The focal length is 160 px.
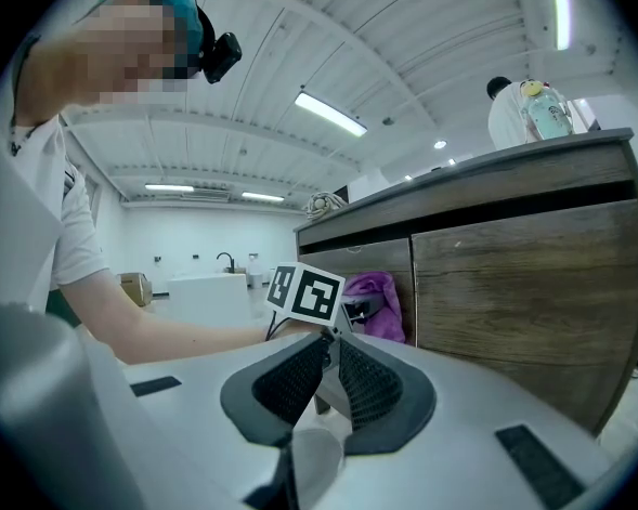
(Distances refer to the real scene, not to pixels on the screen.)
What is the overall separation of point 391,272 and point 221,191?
16.247ft

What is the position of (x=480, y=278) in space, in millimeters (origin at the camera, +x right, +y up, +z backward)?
(224, -35, -168)

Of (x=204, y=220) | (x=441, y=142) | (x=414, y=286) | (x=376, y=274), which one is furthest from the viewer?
(x=204, y=220)

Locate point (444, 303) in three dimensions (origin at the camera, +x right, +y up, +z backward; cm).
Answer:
(19.5, -7.8, -21.1)

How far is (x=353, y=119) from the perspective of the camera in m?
1.90

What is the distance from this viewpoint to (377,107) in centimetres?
189.4

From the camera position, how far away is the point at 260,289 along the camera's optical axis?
15.373ft

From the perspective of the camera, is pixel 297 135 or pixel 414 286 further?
pixel 297 135

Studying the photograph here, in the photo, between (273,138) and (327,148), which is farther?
(327,148)

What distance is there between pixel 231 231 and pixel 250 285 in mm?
1773

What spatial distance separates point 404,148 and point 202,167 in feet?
14.11

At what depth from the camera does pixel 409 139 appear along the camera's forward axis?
98.33 inches

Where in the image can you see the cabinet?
(512, 267)

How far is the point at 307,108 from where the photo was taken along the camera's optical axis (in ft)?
5.45

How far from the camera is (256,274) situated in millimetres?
4932

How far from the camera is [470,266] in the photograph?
179 mm

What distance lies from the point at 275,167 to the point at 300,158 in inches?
25.95

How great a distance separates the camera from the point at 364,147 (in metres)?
2.95
